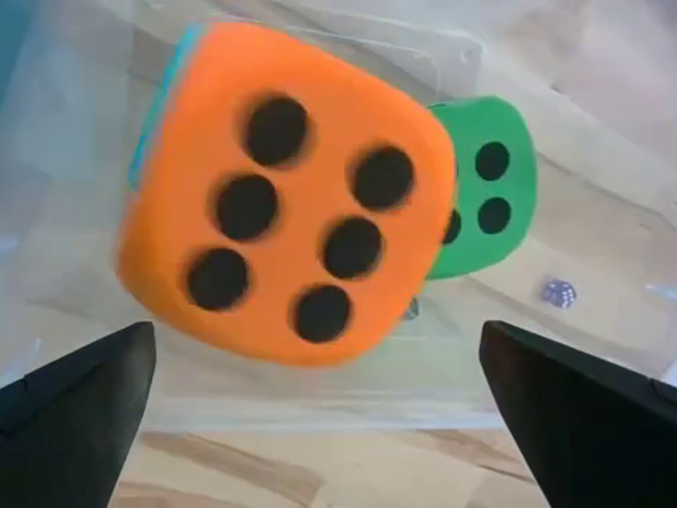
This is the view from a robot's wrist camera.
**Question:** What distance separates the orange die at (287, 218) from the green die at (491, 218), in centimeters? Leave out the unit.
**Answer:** 14

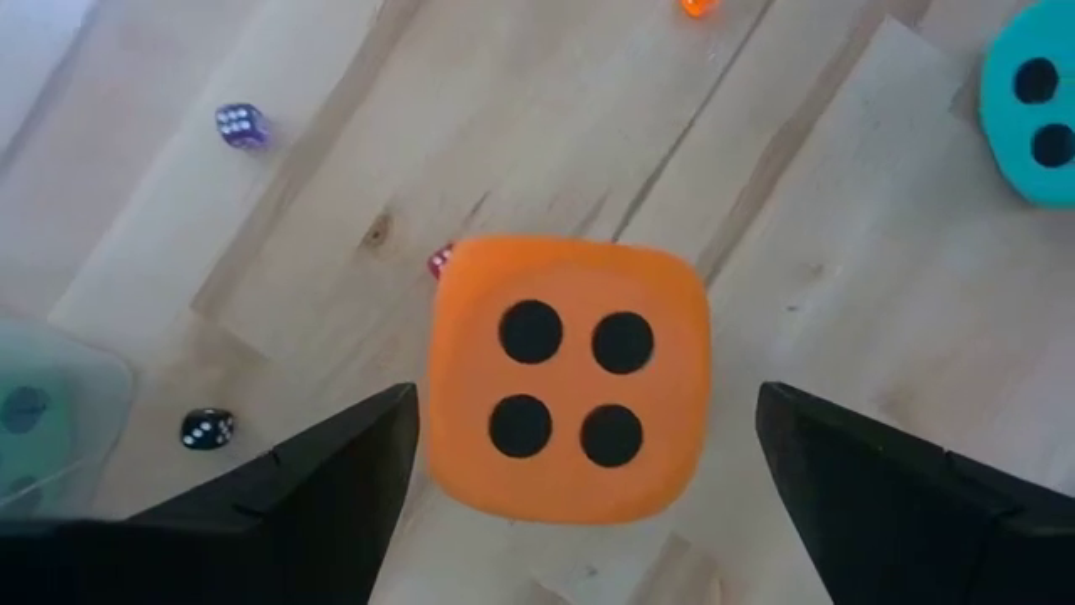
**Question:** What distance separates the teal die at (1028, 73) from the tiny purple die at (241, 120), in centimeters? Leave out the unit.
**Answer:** 30

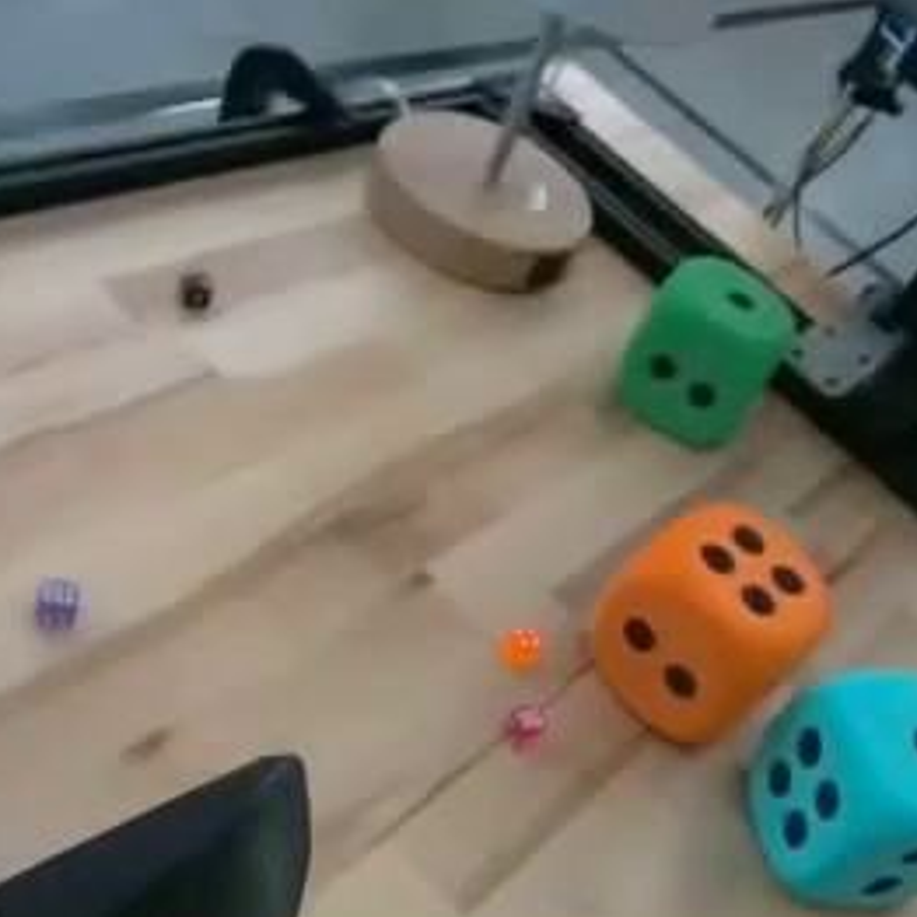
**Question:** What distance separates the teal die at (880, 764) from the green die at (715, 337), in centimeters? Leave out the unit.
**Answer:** 27

